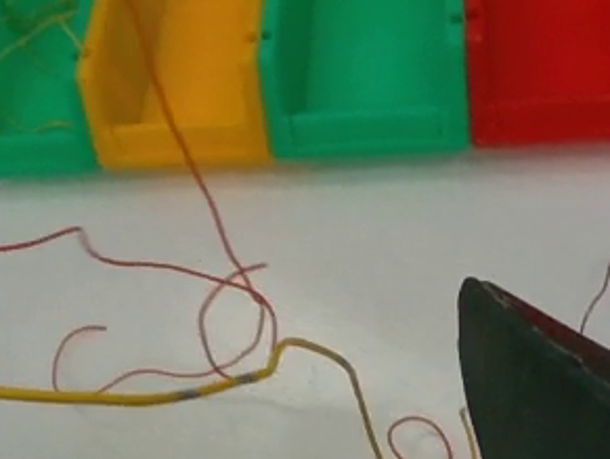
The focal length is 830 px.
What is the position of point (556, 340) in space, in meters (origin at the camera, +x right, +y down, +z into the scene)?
(0.033, 0.015, 0.113)

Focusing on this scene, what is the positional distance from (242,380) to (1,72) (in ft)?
1.019

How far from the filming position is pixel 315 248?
0.518 metres

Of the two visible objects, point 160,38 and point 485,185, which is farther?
point 160,38

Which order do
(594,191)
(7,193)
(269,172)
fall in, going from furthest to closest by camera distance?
1. (7,193)
2. (269,172)
3. (594,191)

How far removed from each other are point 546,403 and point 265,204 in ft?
1.431

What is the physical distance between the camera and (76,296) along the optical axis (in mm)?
545

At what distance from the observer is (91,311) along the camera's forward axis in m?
0.538

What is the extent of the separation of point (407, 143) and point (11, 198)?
0.956 ft

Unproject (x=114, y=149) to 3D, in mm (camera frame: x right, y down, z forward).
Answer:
(-126, -53, 540)

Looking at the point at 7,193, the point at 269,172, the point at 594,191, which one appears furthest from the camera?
the point at 7,193

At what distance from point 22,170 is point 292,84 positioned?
202mm

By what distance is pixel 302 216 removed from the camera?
52.9 cm

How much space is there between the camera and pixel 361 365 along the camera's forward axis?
481mm

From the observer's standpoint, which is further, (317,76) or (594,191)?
(317,76)

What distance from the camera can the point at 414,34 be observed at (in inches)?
22.18

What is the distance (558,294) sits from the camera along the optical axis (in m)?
0.472

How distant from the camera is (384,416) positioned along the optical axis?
1.529ft

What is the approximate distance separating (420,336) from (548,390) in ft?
1.233

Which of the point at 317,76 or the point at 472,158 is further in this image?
the point at 317,76

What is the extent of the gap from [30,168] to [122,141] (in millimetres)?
78

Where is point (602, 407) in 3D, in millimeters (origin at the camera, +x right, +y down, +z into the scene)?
(32, 19, 92)

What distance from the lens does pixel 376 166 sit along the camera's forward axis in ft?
1.746
